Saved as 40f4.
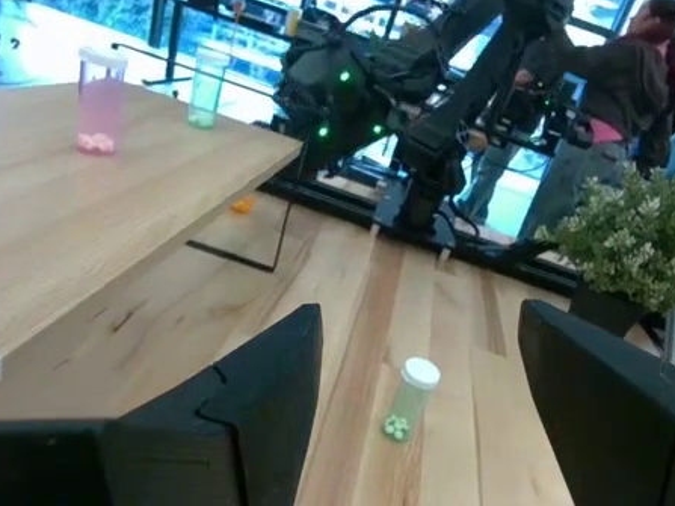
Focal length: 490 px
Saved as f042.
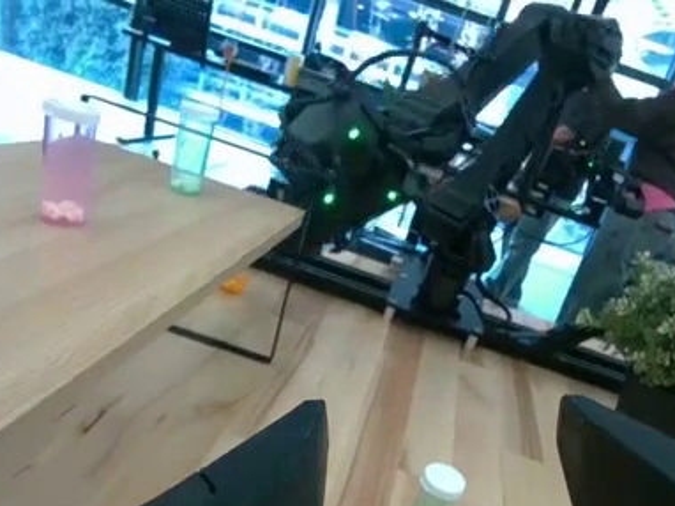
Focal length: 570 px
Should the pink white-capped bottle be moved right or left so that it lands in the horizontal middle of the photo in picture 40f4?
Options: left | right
right
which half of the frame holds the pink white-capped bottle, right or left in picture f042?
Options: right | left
left
